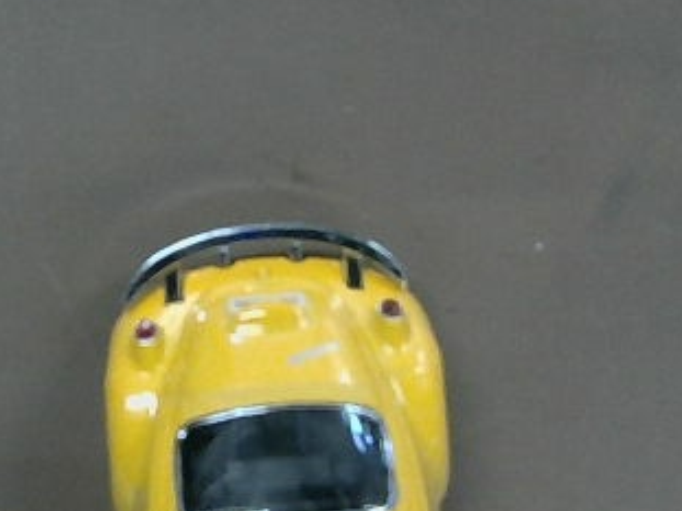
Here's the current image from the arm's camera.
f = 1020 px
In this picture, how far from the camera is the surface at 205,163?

about 6.1 inches

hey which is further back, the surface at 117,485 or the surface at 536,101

the surface at 536,101

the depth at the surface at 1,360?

about 6.2 inches

